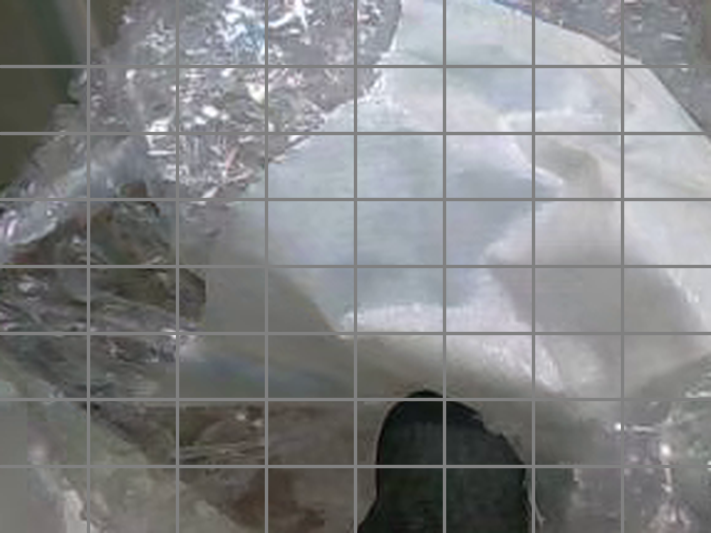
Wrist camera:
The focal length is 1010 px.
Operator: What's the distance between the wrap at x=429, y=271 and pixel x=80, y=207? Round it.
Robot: Measured in 3D, the distance from the wrap at x=429, y=271 to pixel x=80, y=207 is 4 cm.
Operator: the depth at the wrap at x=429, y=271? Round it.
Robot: The camera depth at the wrap at x=429, y=271 is 9 cm.
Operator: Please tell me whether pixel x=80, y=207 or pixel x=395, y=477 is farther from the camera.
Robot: Seen from the camera, of pixel x=80, y=207 and pixel x=395, y=477 the further one is pixel x=80, y=207.
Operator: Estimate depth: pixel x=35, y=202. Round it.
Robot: In this image, the depth of pixel x=35, y=202 is roughly 12 cm.
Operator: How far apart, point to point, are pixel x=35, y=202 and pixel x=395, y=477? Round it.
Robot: The actual distance between pixel x=35, y=202 and pixel x=395, y=477 is close to 6 cm.
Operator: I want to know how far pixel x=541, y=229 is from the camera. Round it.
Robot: In this image, the depth of pixel x=541, y=229 is roughly 9 cm.
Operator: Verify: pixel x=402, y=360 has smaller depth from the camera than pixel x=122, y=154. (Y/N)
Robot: Y.
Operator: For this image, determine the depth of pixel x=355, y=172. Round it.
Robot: The distance from the camera to pixel x=355, y=172 comes out to 10 cm.
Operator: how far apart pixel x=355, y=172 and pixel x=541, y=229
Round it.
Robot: The direct distance between pixel x=355, y=172 and pixel x=541, y=229 works out to 2 cm.
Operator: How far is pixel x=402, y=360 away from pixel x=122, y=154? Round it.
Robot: A string stretched from pixel x=402, y=360 to pixel x=122, y=154 would measure 4 cm.
